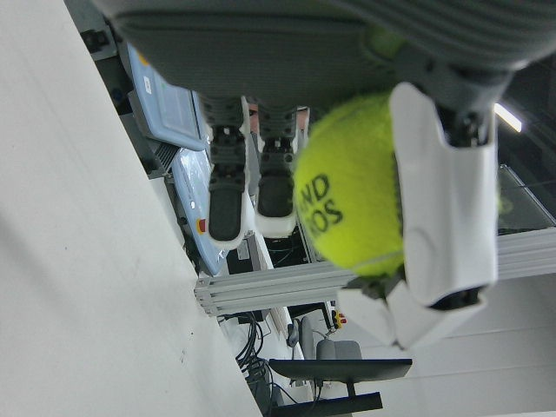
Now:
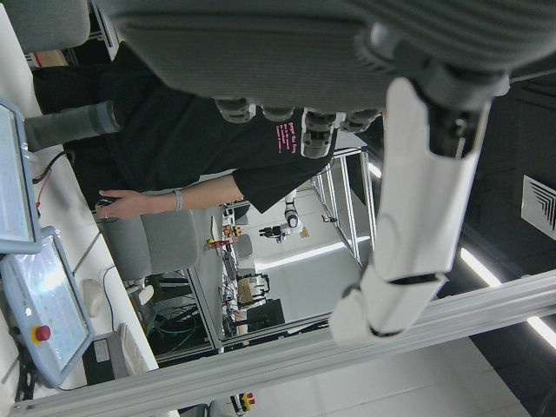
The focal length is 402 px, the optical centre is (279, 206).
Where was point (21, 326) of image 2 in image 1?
[188, 217]
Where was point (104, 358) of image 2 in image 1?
[245, 256]
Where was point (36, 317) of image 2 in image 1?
[197, 210]
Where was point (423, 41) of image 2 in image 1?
on the gripper
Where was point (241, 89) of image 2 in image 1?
on the gripper
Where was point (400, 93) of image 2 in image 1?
on the gripper
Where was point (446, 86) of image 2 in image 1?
on the gripper
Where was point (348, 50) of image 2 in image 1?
on the gripper
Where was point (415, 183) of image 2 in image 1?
moved
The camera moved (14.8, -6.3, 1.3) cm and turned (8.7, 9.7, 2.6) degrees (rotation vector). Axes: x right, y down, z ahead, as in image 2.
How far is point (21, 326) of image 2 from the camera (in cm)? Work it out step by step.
In image 1: (188, 217)
Lens distortion: small
With the camera's turn undone = (188, 217) rotated by (-8.7, -9.7, -2.6) degrees = (113, 287)
Parallax in x = 113 - 21 = 92 px
Pixels from centre = 113 - 279 = -166 px
Depth = (focal length * move right - pixels from centre * move ahead) / parallax = (402 * 14.8 - (-166) * 1.3) / 92 = (5949.6 - (-215.8)) / 92 = 6165.4 / 92 = 67.0 cm
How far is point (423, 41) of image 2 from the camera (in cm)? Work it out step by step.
In image 1: it moves with the camera, so can't triangulate
Depth ~ 6.6 cm
